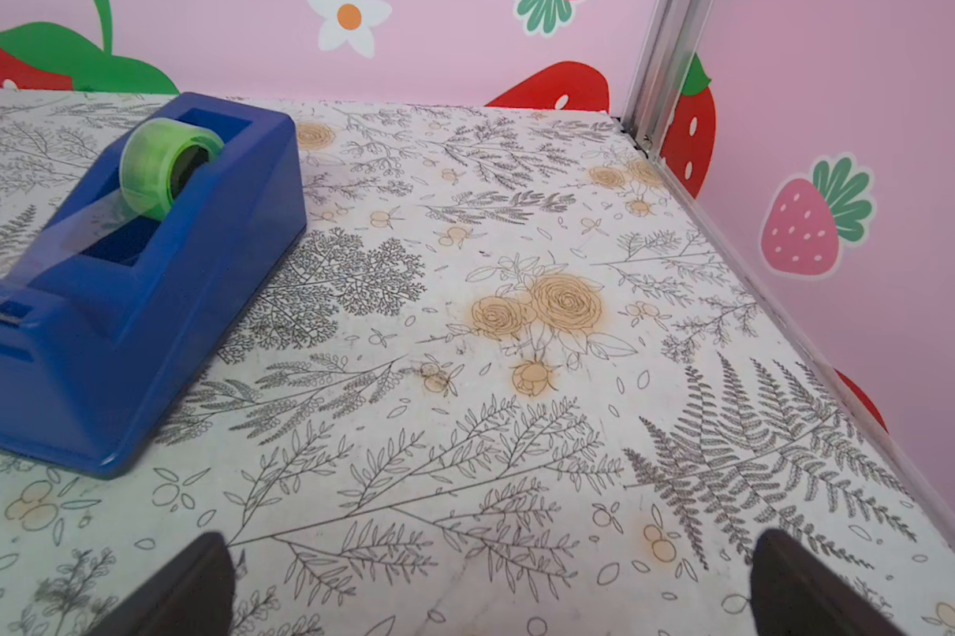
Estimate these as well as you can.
To be in line with the green roll, the fingertips should slide 12 cm to the left.
From the hand camera's perspective, the green roll is offset from the gripper centerline by 3 cm up.
Measured along the approach axis, the fingertips are short of the green roll by 14 cm.
Along the gripper's pointing direction, the blue tape dispenser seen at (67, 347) lies ahead of the fingertips by 7 cm.
